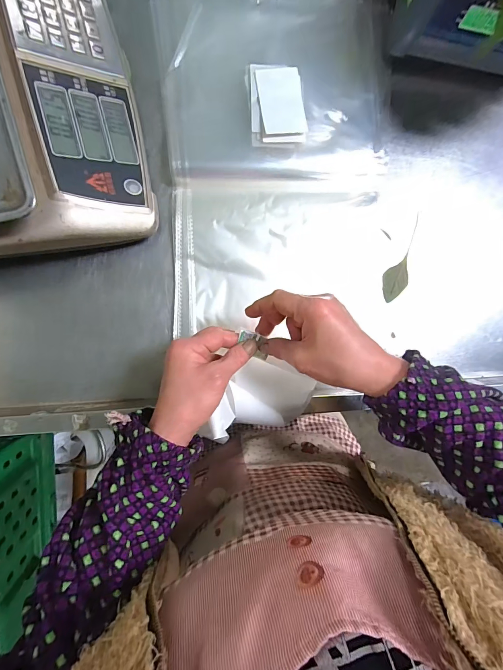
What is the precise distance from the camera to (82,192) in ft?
1.09

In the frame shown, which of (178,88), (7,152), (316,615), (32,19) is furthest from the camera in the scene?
(178,88)

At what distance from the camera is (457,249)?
46.5 cm

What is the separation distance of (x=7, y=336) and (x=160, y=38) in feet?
1.37

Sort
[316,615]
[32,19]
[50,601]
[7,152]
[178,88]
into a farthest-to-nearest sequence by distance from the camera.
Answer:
1. [178,88]
2. [32,19]
3. [7,152]
4. [50,601]
5. [316,615]

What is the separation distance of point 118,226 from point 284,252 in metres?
0.20

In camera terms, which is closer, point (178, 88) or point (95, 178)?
point (95, 178)

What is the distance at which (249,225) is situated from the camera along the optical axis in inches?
16.17

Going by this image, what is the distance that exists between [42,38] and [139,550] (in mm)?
498

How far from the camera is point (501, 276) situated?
1.535 feet

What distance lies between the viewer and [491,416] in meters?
0.26

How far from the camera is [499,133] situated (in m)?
0.47

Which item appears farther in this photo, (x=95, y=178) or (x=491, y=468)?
(x=95, y=178)

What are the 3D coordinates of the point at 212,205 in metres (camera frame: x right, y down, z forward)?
(-0.049, -0.162, 0.402)

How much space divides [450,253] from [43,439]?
70.6 cm

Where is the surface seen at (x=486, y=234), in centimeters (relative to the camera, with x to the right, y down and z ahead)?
(34.4, -14.7, 46.9)

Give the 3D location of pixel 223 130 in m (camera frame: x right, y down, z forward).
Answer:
(-0.036, -0.257, 0.404)

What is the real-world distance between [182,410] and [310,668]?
7.23 inches

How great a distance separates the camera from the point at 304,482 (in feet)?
1.24

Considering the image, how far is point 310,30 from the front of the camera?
0.41m

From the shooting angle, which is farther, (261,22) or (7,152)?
(261,22)

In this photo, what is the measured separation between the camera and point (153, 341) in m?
0.40
